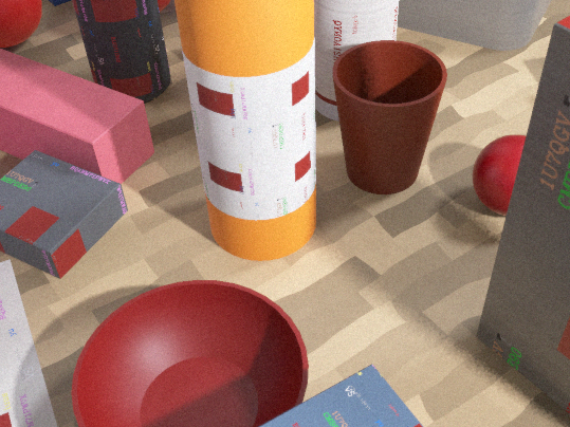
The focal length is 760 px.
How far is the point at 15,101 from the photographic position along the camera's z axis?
56.8cm

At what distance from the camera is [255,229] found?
1.625ft

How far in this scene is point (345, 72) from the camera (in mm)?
536

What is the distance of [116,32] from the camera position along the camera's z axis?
589 mm

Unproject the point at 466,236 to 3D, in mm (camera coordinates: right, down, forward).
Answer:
(127, 16, 526)

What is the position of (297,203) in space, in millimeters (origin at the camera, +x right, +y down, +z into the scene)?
(8, -6, 492)

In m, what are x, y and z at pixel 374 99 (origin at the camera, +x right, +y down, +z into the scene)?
(0.067, -0.085, 0.566)

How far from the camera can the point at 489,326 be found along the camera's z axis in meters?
0.448

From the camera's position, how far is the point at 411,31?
712 mm

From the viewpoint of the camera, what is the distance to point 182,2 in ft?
1.301

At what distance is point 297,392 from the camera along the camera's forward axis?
405 millimetres

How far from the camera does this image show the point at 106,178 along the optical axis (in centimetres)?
54.1
